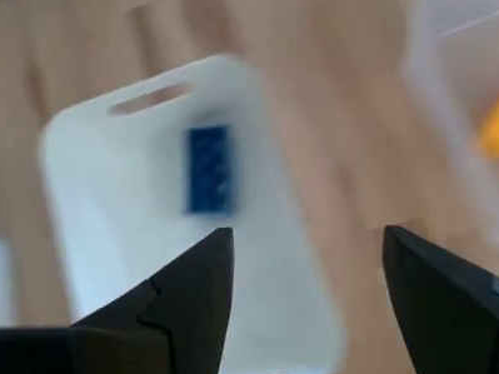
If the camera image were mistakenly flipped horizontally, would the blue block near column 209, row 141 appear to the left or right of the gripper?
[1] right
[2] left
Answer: 1
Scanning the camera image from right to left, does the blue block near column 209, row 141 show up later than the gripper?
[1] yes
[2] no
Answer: 1
